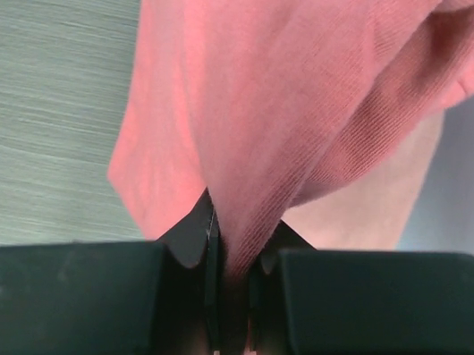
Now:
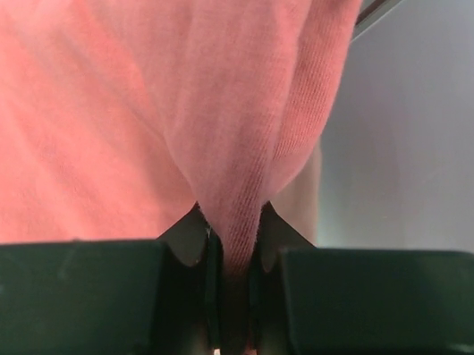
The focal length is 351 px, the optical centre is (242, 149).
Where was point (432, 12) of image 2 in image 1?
out of view
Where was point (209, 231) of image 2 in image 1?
on the gripper
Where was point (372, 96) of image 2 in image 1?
out of view
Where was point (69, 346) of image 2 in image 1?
on the gripper
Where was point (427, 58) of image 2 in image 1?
out of view
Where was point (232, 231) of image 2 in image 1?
moved
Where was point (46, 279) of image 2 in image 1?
on the gripper
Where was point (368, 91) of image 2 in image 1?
out of view
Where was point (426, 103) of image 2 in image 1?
out of view
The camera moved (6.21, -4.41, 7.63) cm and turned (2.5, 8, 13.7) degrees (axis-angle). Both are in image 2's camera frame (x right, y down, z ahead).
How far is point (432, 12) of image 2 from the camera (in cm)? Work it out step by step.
Match in image 1: out of view, so can't triangulate
Estimated depth ≈ 20.3 cm
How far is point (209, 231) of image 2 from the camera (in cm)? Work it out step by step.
Match in image 1: it moves with the camera, so can't triangulate
Estimated depth ≈ 9.2 cm
